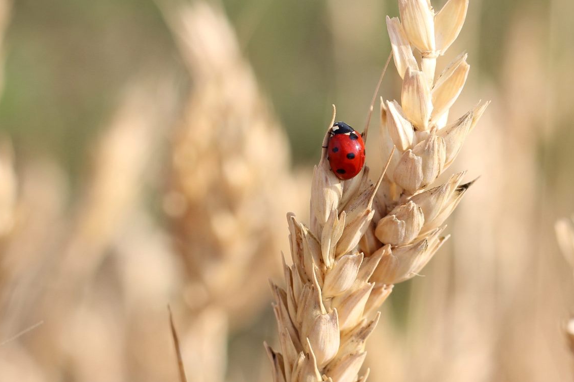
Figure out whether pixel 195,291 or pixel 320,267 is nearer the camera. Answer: Pixel 320,267
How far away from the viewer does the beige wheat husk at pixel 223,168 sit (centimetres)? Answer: About 26.1 cm
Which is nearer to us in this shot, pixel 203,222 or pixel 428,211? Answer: Pixel 428,211
